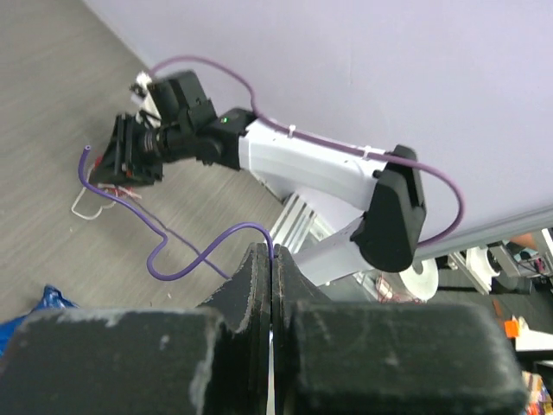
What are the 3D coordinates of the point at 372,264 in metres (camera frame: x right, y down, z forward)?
(0.117, 0.067, 0.414)

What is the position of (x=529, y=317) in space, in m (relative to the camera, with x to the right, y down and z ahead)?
(2.806, 1.206, 3.735)

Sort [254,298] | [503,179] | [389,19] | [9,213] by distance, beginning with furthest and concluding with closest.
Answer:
1. [503,179]
2. [389,19]
3. [9,213]
4. [254,298]

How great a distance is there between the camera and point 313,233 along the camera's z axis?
0.881 m

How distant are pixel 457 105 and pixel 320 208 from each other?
41.7 centimetres

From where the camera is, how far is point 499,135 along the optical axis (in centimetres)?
58.3

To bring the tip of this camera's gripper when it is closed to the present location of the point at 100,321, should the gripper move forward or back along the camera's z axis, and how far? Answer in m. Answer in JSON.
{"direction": "back", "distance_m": 0.116}

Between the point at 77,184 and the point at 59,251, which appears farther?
the point at 77,184

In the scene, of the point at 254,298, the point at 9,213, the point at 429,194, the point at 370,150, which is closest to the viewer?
the point at 254,298

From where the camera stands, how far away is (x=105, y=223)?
574mm

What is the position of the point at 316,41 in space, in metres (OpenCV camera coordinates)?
(0.071, -0.305, 0.612)

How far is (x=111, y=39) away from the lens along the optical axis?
0.708 meters

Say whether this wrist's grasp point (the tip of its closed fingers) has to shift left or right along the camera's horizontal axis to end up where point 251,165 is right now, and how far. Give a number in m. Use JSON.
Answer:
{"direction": "left", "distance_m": 0.031}

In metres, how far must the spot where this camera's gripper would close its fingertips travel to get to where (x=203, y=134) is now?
0.336

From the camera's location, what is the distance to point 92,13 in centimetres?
70.1

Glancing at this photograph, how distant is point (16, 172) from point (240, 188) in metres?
0.416

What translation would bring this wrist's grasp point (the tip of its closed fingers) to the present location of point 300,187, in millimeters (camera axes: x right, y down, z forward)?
(62, -76, 729)

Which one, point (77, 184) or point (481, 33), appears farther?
point (77, 184)

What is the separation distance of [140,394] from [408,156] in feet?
1.318

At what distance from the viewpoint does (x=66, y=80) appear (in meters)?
0.617

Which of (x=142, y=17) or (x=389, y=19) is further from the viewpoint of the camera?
(x=142, y=17)

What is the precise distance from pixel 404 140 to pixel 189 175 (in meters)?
0.442

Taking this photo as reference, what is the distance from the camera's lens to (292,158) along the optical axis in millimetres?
408

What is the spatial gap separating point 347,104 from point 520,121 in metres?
0.293

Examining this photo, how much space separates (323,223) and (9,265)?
0.673 meters

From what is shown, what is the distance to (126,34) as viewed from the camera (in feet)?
2.410

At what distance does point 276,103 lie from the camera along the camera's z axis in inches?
28.76
